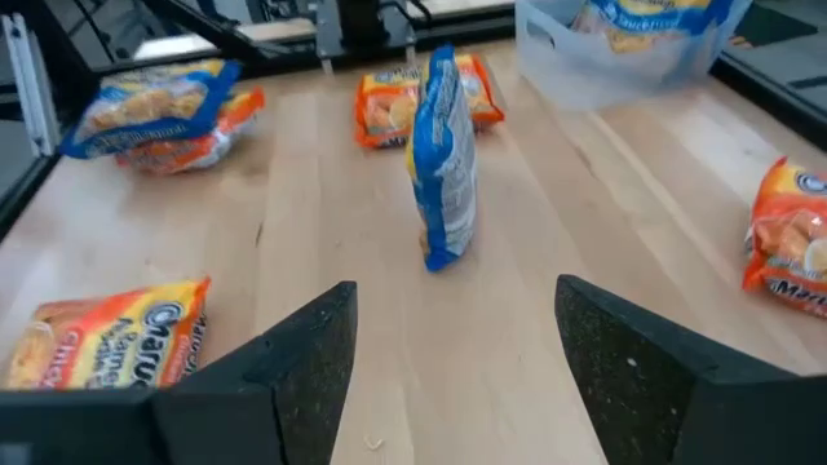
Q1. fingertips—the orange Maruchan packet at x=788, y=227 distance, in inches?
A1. It measures 10.7 in.

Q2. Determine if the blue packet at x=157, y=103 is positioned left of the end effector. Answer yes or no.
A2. Yes.

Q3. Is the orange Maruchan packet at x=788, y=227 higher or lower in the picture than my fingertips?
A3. In the picture, the orange Maruchan packet at x=788, y=227 appears higher than the fingertips.

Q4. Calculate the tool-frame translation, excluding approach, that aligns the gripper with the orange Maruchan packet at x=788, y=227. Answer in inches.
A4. The gripper should go 8.8 in to the right and 1.3 in down.

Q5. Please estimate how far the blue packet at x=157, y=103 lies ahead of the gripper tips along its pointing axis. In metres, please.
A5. Roughly 0.286 m ahead of the tips.

